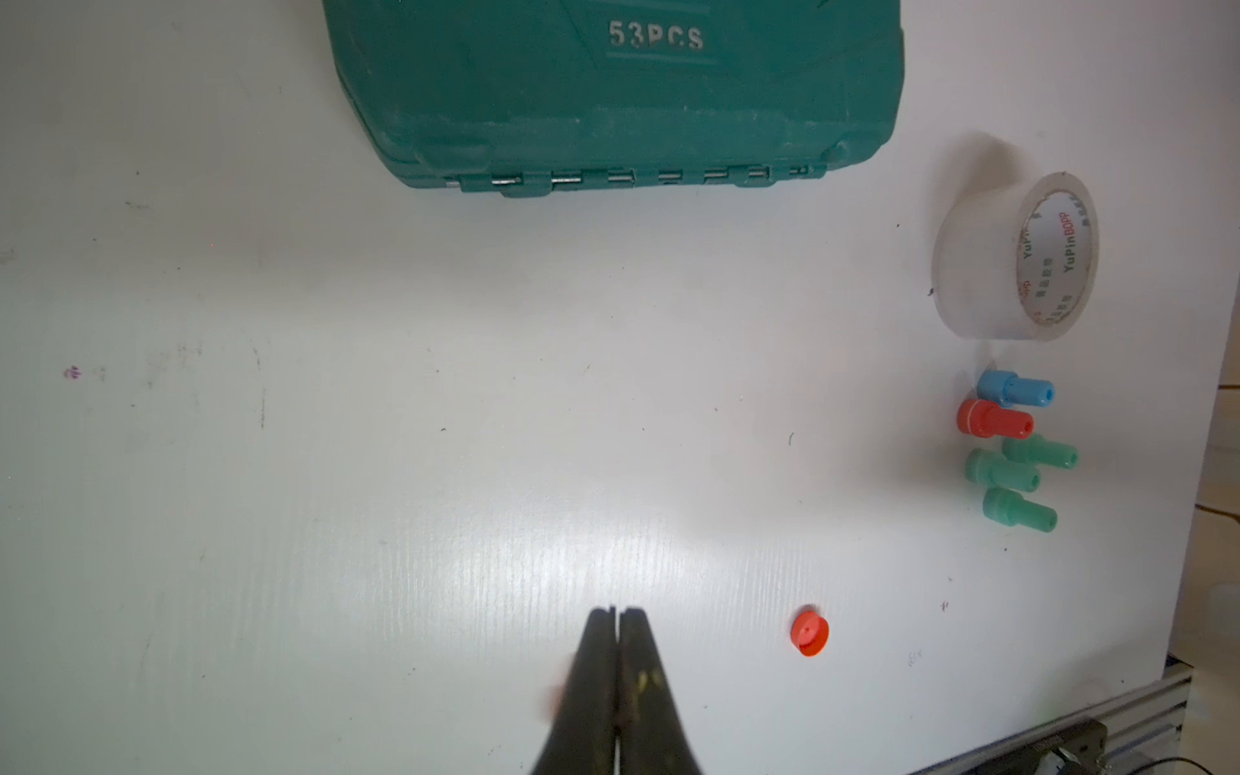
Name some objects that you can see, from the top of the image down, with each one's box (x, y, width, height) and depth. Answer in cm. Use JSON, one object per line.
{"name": "green plastic tool case", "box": [324, 0, 580, 197], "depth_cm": 14.9}
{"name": "clear tape roll", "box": [933, 172, 166, 169], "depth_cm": 26.1}
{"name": "blue plastic nozzle", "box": [977, 370, 78, 38], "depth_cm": 31.6}
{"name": "red plastic nozzle", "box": [957, 399, 78, 40], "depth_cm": 31.5}
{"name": "green plastic nozzle", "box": [1002, 433, 77, 37], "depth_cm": 33.2}
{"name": "green plastic nozzle", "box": [965, 448, 75, 45], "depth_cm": 32.7}
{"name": "green plastic nozzle", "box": [983, 488, 74, 45], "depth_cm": 33.7}
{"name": "red plastic cap", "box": [790, 608, 39, 49], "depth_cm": 29.5}

